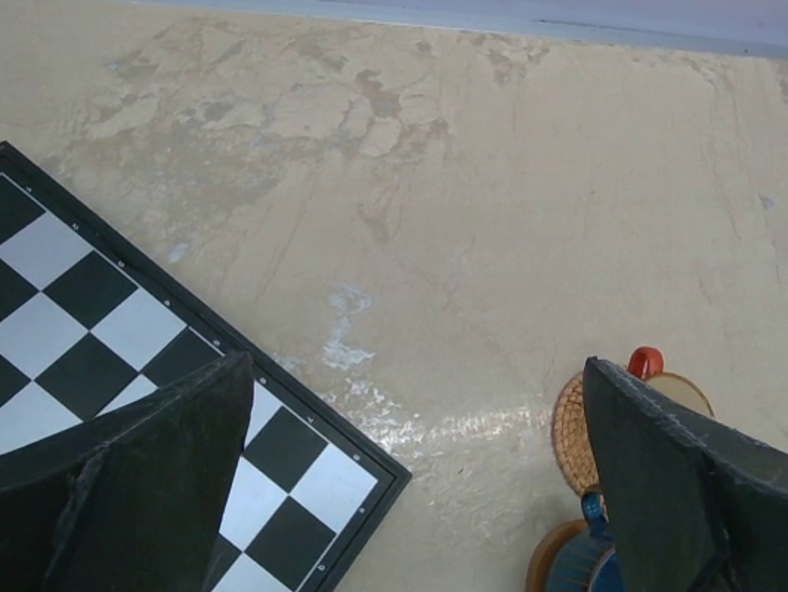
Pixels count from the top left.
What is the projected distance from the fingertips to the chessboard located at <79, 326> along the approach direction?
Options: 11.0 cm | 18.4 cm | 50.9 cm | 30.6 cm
11.0 cm
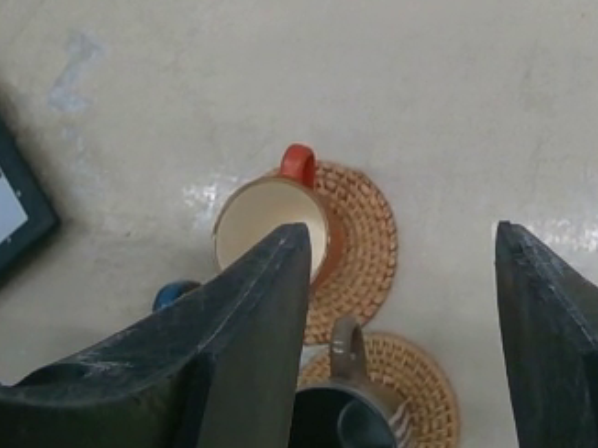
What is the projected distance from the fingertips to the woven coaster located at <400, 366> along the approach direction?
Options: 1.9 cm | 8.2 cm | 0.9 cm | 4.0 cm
8.2 cm
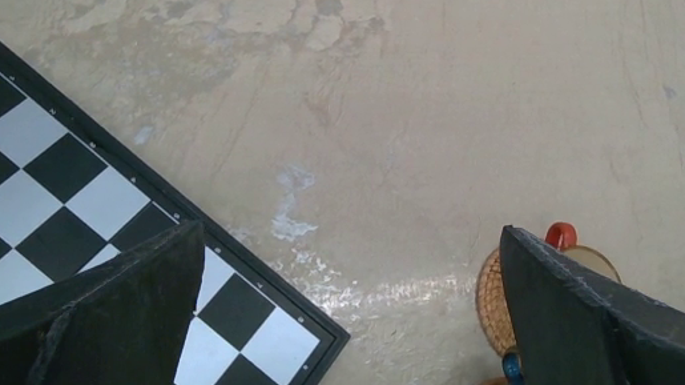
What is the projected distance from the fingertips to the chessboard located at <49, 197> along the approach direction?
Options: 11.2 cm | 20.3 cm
11.2 cm
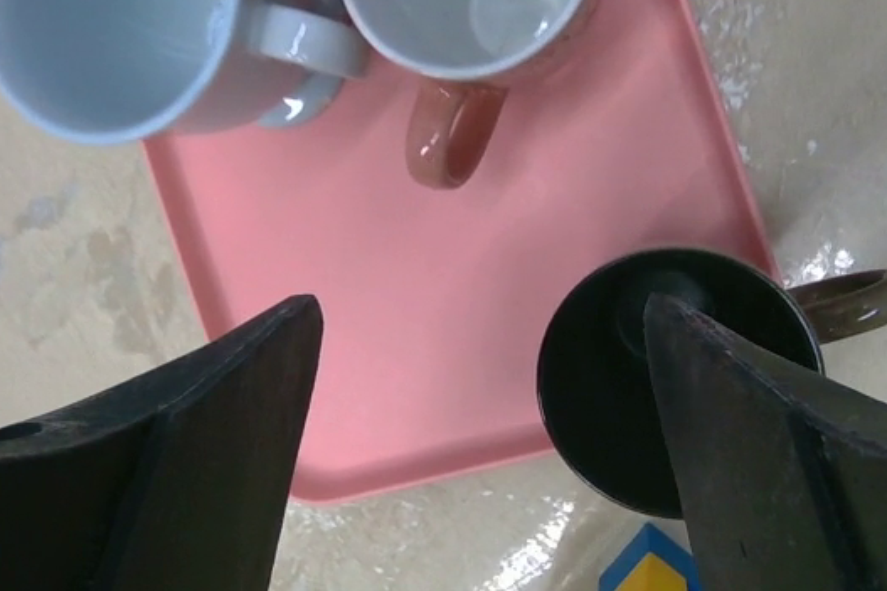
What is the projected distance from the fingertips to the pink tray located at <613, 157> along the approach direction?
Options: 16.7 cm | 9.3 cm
9.3 cm
